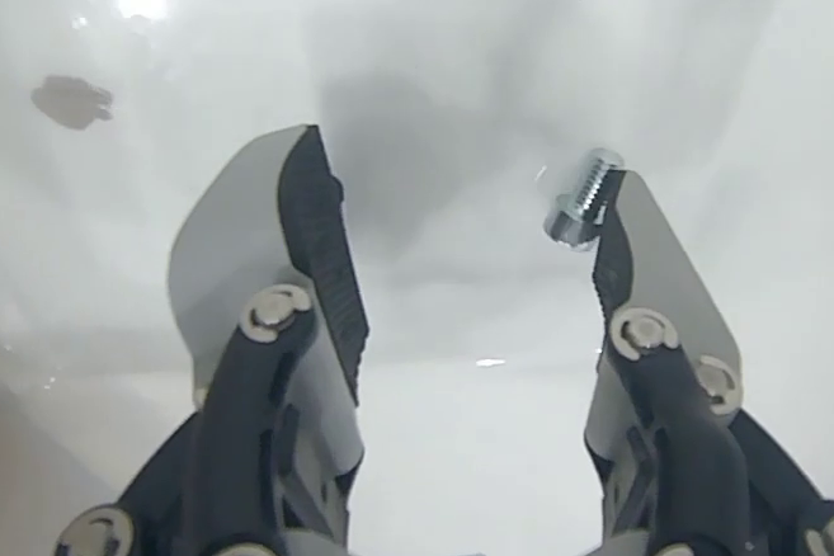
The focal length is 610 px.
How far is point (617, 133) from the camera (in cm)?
13.6
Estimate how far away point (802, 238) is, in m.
0.159
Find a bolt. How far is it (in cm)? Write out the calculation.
Location: (576, 211)
Endpoints: (564, 243), (604, 148)
Size in the image = √((604 - 564)² + (243 - 148)²) = 103 px
Actual size ≈ 2.5 cm
Depth = focal length × actual size / size in the image = 610 × 2.5 / 103 = 14.8 cm
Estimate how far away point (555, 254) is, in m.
0.158
